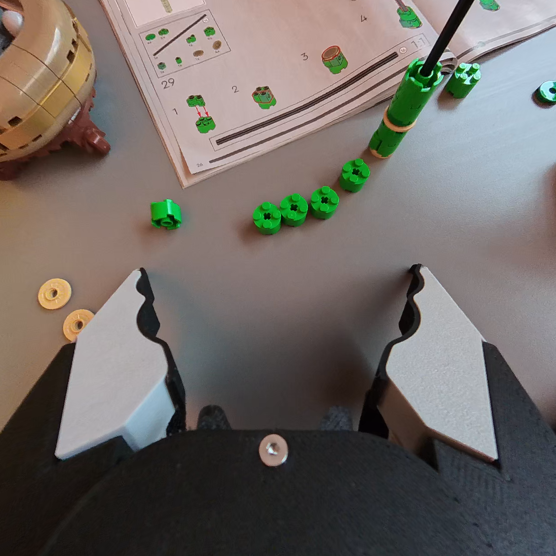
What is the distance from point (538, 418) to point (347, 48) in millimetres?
211

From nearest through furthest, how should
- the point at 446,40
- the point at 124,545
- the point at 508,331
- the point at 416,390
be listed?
the point at 124,545 → the point at 416,390 → the point at 446,40 → the point at 508,331

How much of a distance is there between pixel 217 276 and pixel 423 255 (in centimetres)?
12.0

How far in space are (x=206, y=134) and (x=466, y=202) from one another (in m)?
0.167

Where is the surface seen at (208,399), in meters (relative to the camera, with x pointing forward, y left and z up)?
(0.130, 0.037, -0.064)

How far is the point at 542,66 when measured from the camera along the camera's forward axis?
16.4cm

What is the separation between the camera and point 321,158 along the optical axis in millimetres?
156

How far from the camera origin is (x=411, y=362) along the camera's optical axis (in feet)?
0.236

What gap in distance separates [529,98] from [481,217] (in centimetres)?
9.3

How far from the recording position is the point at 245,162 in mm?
157

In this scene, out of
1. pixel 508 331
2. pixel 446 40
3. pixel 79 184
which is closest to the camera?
pixel 446 40

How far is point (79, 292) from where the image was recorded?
14.4 cm

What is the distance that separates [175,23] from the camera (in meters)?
0.179

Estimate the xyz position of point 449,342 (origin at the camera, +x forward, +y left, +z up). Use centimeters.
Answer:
(7.7, -5.5, -2.1)

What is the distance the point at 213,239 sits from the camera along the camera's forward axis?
148 millimetres

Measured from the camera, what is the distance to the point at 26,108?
0.113 metres

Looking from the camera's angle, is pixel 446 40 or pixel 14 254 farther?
pixel 14 254

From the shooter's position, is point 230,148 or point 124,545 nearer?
point 124,545

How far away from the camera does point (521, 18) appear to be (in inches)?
6.66

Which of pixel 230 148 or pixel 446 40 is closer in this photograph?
pixel 446 40

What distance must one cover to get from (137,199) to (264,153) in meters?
0.084

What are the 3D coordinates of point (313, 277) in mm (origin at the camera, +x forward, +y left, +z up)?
(141, -20, 0)

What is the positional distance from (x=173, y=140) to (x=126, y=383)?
0.153 metres
